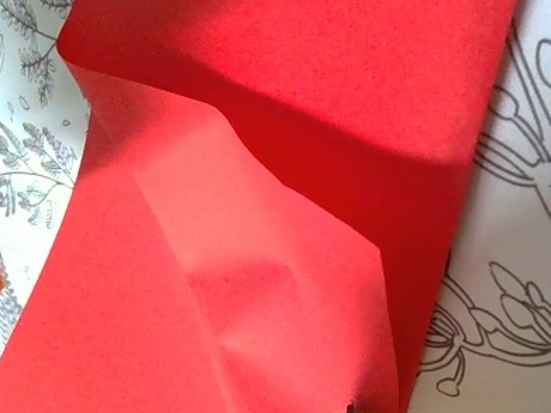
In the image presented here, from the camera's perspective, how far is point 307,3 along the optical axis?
77 millimetres

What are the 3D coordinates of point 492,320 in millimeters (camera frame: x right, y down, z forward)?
(27, 14, 66)

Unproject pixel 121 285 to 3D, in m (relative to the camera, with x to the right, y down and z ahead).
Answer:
(-0.034, 0.018, 0.129)

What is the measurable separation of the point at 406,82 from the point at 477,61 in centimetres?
1.0

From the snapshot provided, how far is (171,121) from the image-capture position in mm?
103

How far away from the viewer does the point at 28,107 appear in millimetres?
173

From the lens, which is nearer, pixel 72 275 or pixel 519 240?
pixel 519 240

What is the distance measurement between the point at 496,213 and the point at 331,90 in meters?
0.029

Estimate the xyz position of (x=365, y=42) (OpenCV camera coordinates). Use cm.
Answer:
(1.2, -2.1, 7.1)

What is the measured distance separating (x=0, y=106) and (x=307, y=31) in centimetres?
14.8

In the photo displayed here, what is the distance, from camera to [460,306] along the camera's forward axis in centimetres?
7.0

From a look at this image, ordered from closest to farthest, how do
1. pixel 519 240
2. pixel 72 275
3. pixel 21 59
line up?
pixel 519 240
pixel 72 275
pixel 21 59

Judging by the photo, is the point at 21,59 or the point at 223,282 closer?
the point at 223,282

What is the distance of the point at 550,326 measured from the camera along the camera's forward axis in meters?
0.060

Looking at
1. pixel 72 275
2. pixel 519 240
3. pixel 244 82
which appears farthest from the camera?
pixel 72 275

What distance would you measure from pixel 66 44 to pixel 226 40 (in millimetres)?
53

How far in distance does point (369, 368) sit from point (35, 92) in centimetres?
12.9

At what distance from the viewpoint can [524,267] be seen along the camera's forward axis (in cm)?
6.1

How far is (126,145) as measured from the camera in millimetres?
118

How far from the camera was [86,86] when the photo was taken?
122 millimetres

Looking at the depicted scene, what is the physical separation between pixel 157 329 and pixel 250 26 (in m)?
0.070

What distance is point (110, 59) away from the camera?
11.7cm
